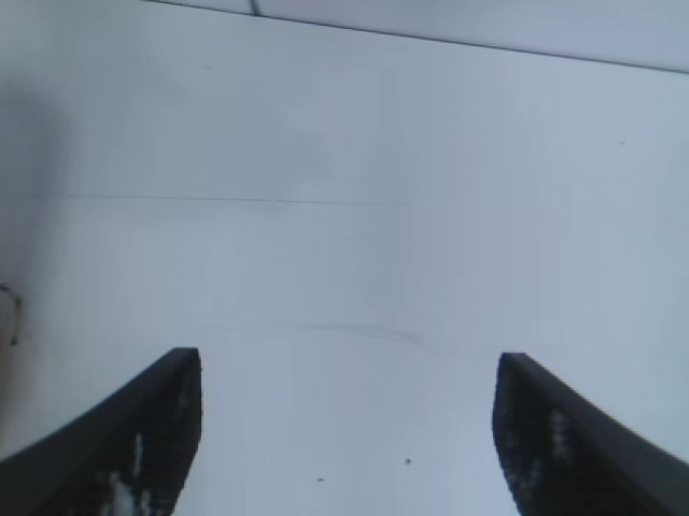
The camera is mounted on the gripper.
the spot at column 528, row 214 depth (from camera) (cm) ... 31
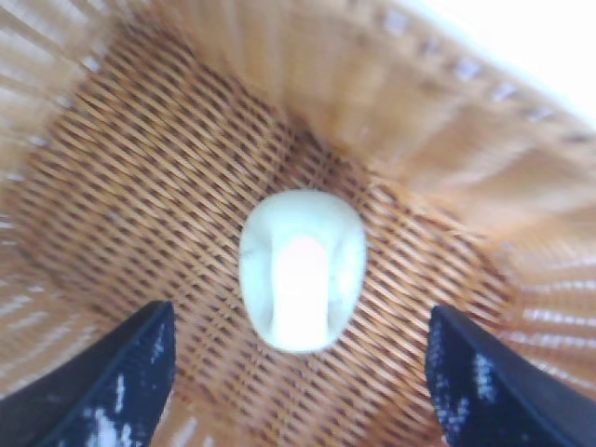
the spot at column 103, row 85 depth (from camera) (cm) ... 21
